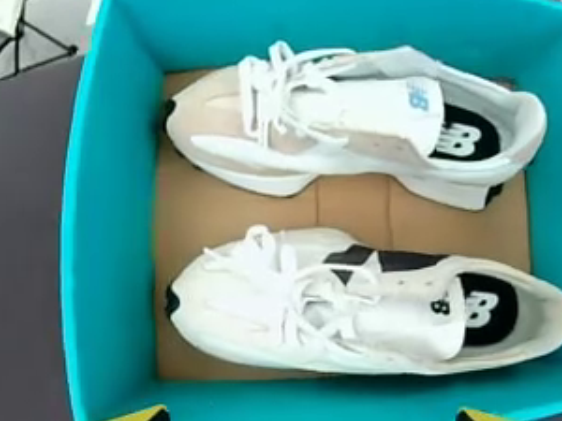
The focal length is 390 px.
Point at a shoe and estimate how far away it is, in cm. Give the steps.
Position in the image: (300, 298)
Edges: (365, 372), (373, 249)
Apparent size = √((373 - 365)² + (372 - 249)²) = 123 px
True size ≈ 8.3 cm
Distance from the camera = focal length × true size / apparent size = 390 × 8.3 / 123 = 26.3 cm
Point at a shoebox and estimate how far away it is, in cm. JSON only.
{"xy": [143, 212], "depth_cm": 30.1}
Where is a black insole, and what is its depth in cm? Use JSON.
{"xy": [493, 298], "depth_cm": 29.4}
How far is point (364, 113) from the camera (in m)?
0.248
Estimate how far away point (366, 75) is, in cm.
25.4
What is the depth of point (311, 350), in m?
0.249
